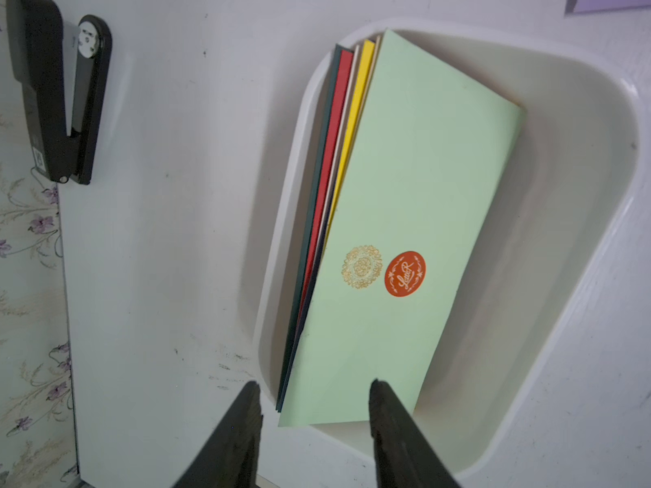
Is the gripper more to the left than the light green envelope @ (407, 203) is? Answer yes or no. Yes.
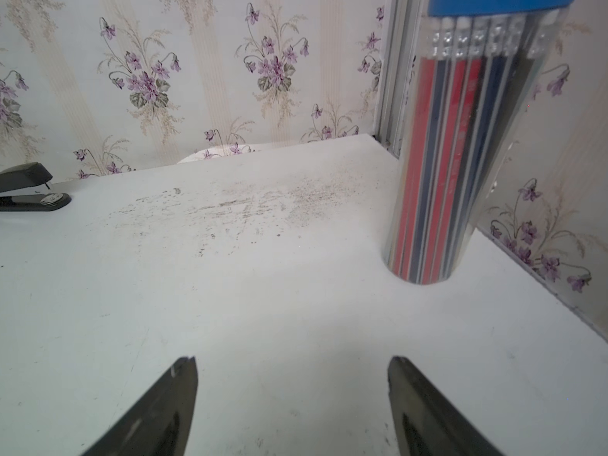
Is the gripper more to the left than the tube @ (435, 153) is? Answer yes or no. Yes.
